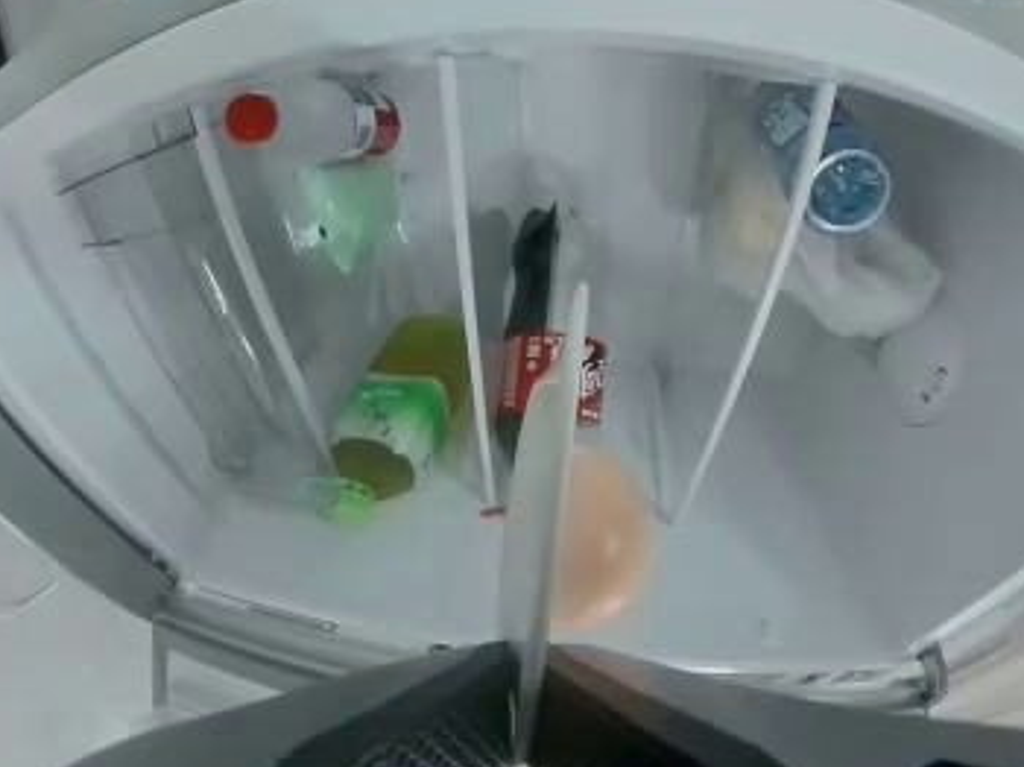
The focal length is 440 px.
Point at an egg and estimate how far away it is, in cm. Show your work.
Position in the image: (604, 540)
Opposite edges: (599, 625), (615, 456)
Size in pixels = sqrt((615 - 599)^2 + (625 - 456)^2) = 170 px
Real size ≈ 5.3 cm
Distance from the camera = focal length * real size / size in pixels = 440 * 5.3 / 170 = 13.7 cm
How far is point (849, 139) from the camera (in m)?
0.195
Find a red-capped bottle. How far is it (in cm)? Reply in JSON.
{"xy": [317, 127], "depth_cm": 28.8}
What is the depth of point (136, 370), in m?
0.330
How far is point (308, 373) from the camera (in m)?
0.604
